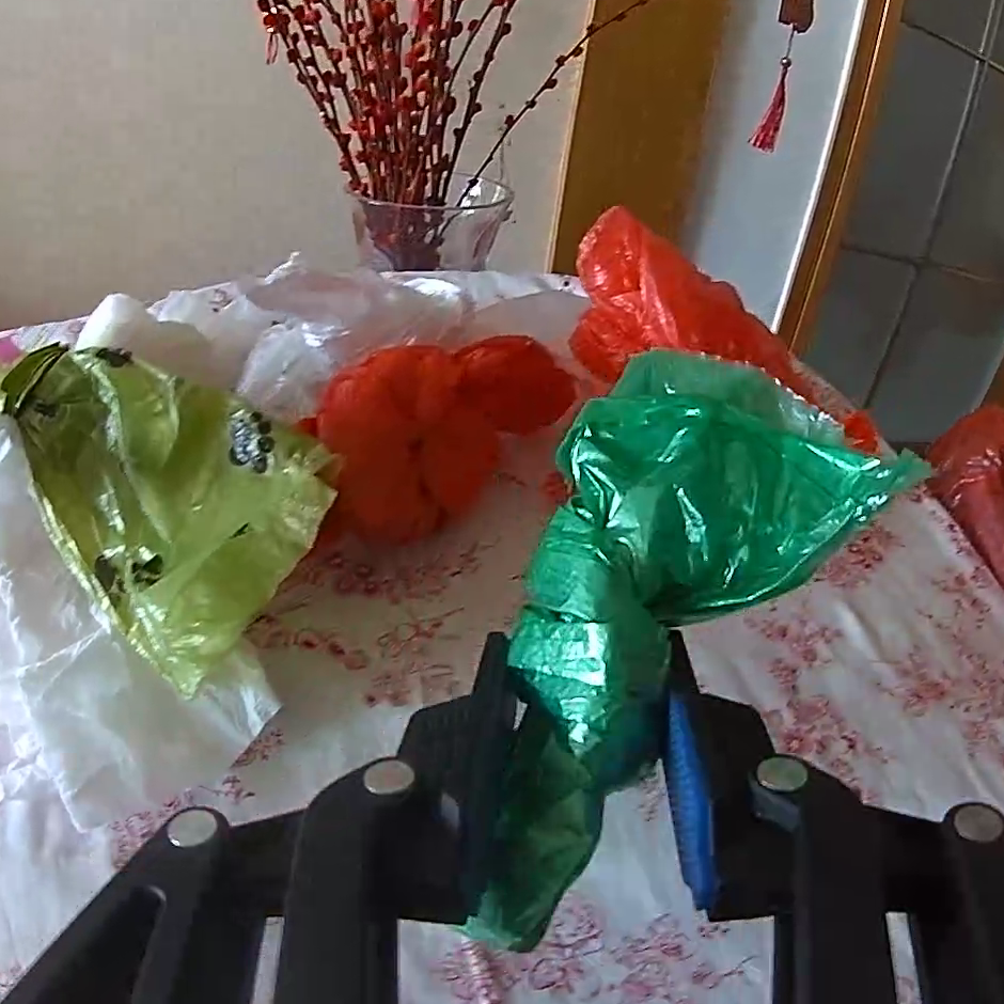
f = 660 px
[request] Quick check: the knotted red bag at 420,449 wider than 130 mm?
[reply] nope
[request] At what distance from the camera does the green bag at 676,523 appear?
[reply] 11.6 cm
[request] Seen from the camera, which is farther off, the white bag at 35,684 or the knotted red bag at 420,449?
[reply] the knotted red bag
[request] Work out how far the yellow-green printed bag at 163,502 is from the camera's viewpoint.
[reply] 15.4 cm
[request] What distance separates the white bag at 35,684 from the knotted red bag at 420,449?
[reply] 14.0 cm
